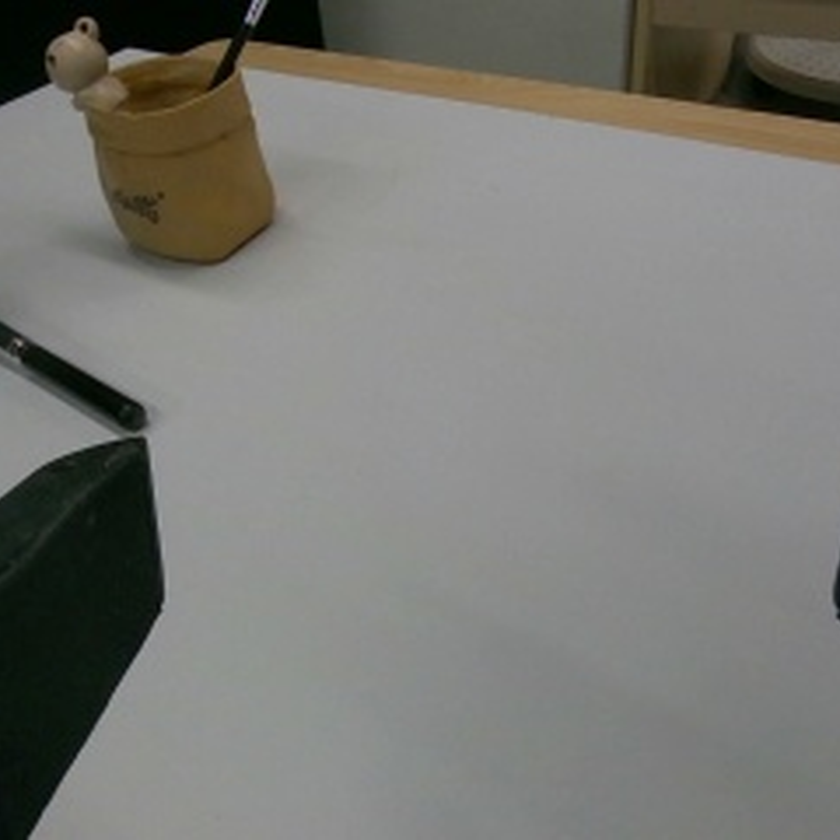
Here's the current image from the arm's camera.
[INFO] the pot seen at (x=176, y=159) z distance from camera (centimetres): 33.9
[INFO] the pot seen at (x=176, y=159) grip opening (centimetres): 7.6
